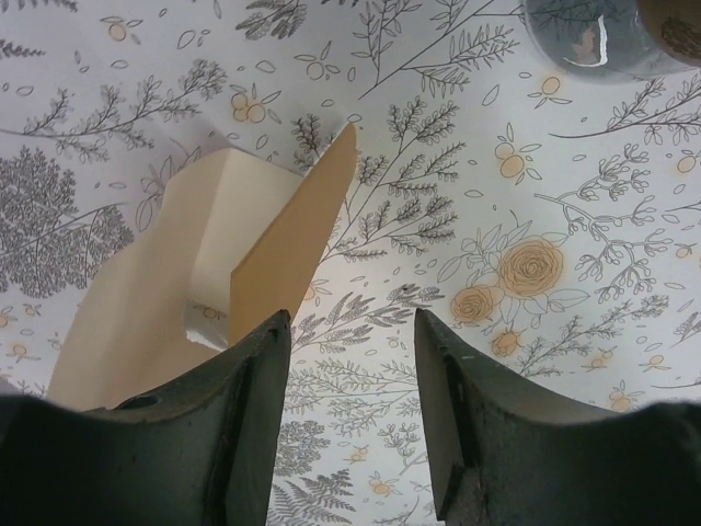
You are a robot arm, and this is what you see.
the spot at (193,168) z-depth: 22.6cm
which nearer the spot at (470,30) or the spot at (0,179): The spot at (470,30)
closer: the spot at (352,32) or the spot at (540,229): The spot at (352,32)
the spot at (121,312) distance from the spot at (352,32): 16.2cm
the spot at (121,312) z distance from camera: 17.7cm
